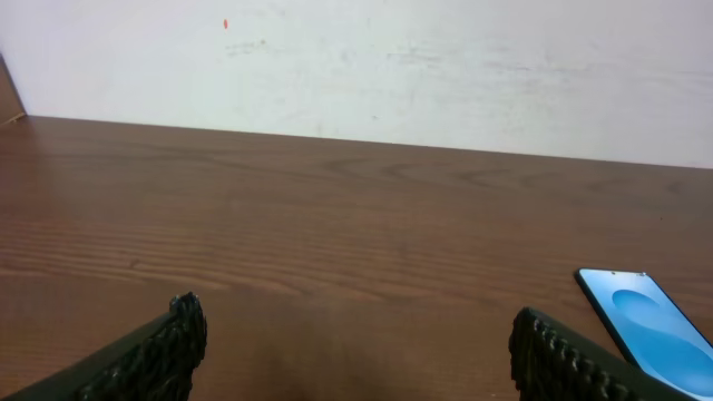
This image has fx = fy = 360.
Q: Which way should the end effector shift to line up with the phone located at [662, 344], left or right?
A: right
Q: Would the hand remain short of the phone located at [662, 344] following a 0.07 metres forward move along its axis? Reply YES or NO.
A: YES
